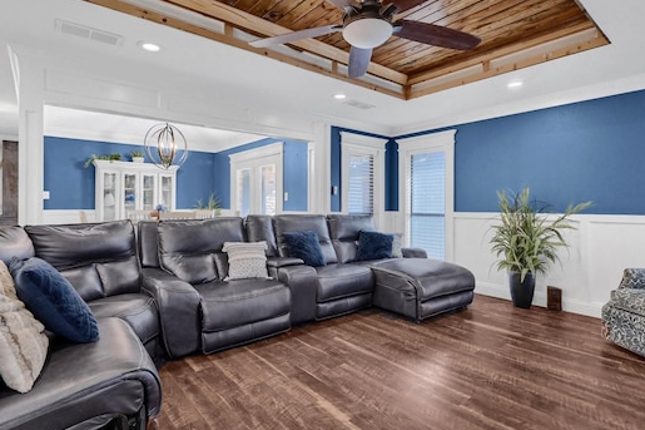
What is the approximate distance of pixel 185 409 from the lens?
2.07 m

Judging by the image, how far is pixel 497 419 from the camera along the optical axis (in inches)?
78.9

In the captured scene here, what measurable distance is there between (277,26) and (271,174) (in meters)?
4.23

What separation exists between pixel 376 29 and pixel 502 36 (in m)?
1.91

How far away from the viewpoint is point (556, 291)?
423 centimetres

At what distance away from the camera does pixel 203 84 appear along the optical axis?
3.90 meters

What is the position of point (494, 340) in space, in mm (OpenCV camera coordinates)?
(1483, 1085, 3213)

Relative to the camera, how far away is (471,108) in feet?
16.2

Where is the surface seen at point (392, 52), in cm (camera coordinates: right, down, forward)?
(70, -164, 370)

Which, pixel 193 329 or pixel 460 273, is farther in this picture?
pixel 460 273

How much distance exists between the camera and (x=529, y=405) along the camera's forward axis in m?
2.14

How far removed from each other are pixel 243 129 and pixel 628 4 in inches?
146

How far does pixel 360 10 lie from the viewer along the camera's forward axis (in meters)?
2.14

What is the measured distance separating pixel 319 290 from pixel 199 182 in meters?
6.03

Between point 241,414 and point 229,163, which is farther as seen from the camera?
point 229,163

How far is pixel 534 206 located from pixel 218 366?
408 centimetres

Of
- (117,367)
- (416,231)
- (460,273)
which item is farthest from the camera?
(416,231)

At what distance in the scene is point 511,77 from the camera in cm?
378

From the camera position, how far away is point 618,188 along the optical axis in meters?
3.95

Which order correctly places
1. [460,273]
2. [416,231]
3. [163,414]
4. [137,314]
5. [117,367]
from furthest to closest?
[416,231] > [460,273] > [137,314] > [163,414] > [117,367]

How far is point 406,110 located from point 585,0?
9.03 ft

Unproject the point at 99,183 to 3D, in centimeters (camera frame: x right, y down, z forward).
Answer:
(-424, -59, 689)

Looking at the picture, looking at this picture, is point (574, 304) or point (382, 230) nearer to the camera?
point (574, 304)
